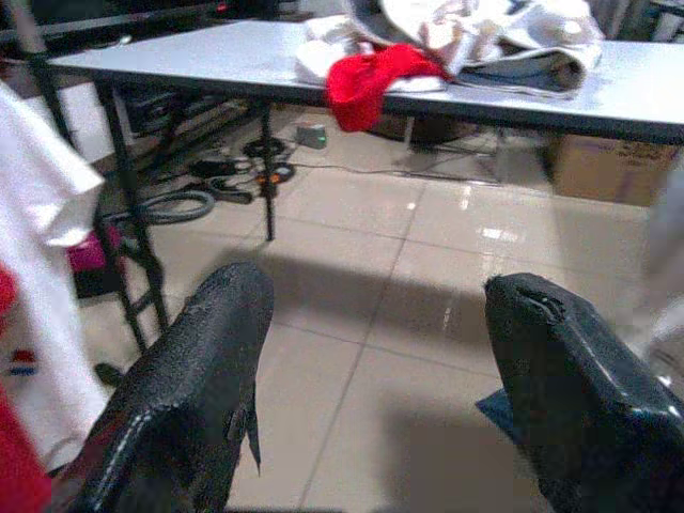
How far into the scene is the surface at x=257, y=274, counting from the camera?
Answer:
Somewhere near 3.8 in.
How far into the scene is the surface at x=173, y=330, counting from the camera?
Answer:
Somewhere near 2.8 in.
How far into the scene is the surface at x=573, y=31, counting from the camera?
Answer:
Somewhere near 20.2 in.
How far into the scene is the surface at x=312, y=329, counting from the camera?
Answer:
Somewhere near 44.7 in.
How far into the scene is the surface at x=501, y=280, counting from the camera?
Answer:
Somewhere near 3.7 in.
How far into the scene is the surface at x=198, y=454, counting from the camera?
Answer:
Somewhere near 2.4 in.
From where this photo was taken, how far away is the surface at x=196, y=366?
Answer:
Its depth is about 2.5 in.
